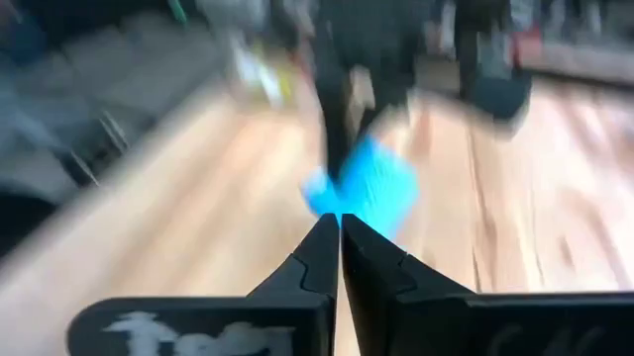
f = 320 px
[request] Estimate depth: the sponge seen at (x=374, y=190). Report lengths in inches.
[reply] 9.1
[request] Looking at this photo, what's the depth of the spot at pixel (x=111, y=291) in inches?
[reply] 10.3
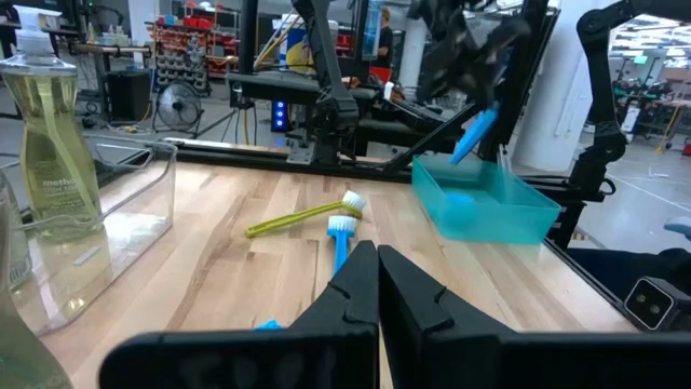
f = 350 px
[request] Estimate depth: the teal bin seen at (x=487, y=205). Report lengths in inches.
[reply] 20.3
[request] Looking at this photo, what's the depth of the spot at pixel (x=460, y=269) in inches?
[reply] 17.9
